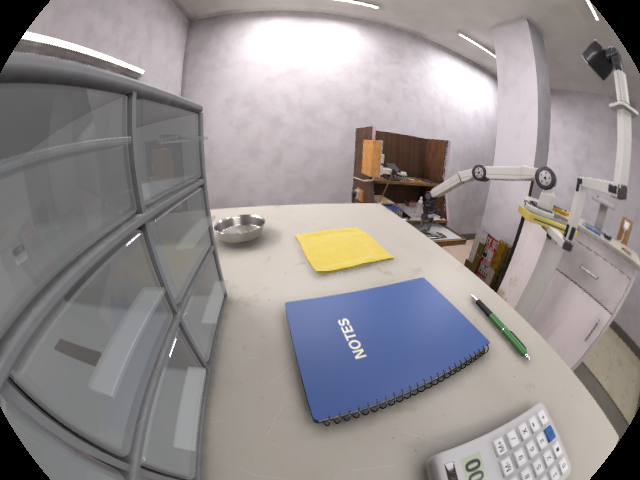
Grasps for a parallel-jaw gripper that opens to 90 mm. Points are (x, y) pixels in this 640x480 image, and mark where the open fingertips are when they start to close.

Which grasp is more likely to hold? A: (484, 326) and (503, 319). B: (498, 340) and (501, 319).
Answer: A

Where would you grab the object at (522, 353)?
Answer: [[489, 333], [509, 324]]

